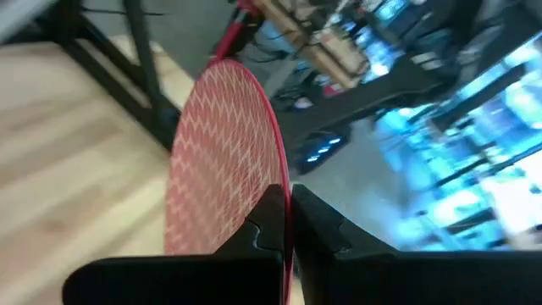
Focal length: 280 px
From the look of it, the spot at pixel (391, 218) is two hundred seventy centimetres from the camera.
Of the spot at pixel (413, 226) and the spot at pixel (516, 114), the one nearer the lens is the spot at pixel (413, 226).
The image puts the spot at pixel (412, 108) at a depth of forty-one centimetres.
